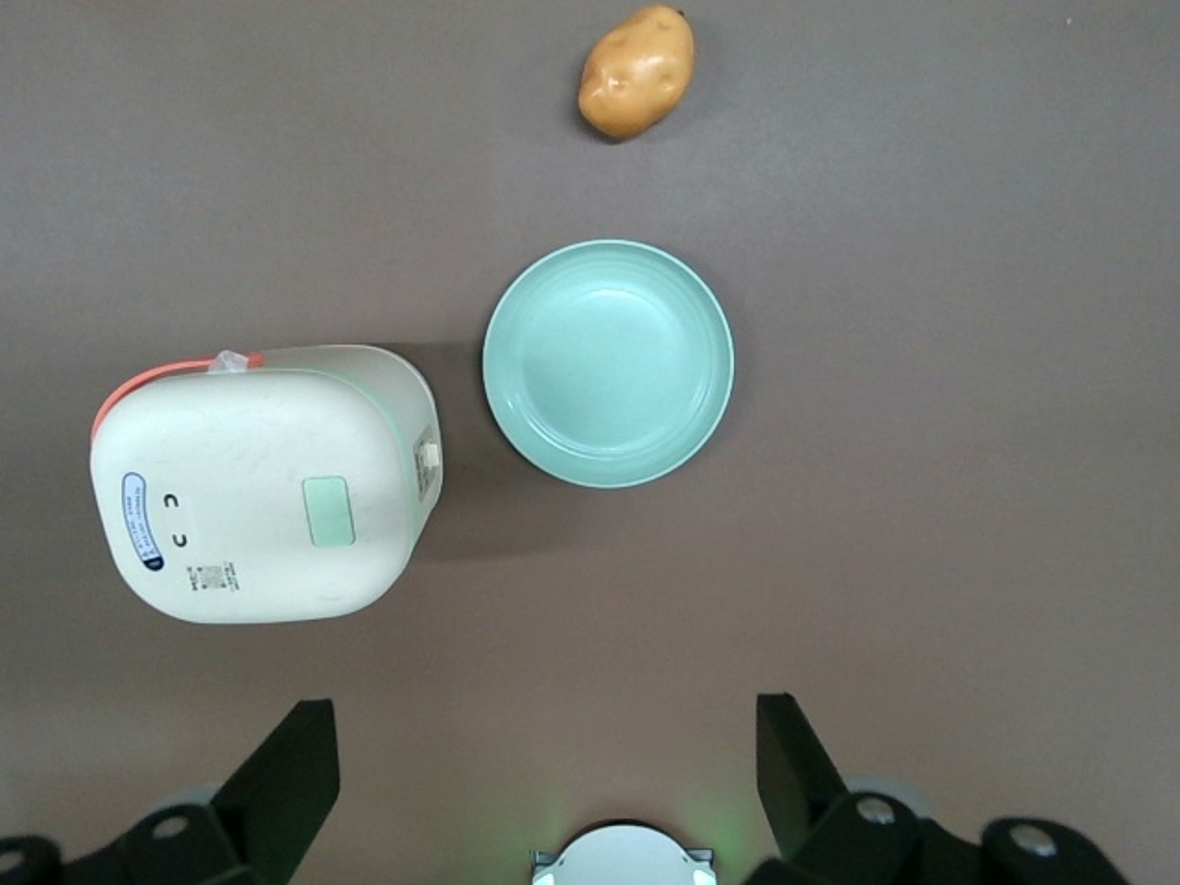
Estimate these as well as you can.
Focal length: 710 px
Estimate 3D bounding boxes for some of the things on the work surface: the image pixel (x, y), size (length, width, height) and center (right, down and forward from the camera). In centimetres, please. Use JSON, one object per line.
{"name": "white rice cooker", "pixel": [297, 483], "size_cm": [18.2, 15.9, 18.6], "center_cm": [-20.4, 1.0, 51.4]}
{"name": "turquoise plate", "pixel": [609, 364], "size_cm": [19.4, 19.4, 1.9], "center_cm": [1.5, -6.2, 58.0]}

